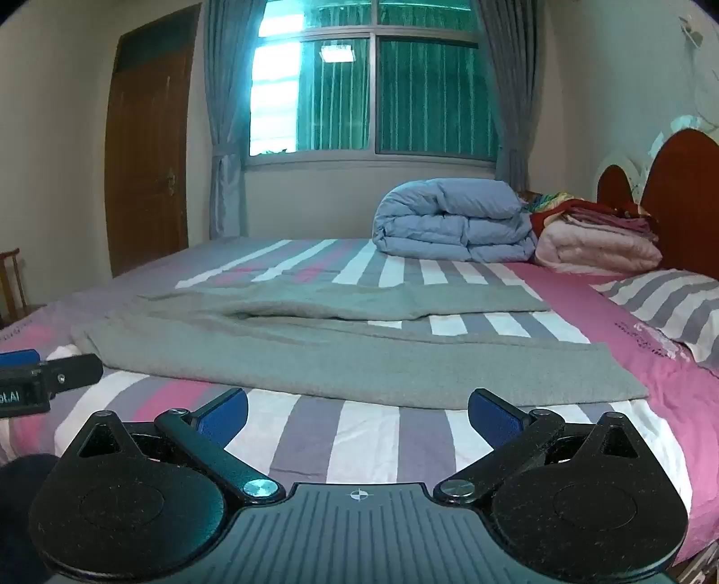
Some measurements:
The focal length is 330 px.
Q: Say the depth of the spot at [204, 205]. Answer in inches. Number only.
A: 75
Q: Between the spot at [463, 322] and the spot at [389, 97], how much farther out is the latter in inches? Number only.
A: 47
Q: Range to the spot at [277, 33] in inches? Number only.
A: 62
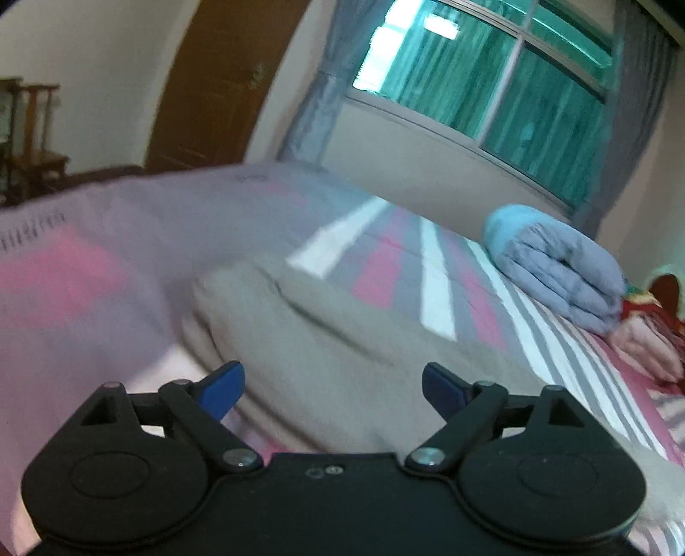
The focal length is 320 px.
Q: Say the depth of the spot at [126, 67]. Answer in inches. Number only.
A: 50
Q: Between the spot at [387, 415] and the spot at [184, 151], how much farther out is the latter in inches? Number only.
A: 60
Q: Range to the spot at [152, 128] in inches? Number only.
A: 68
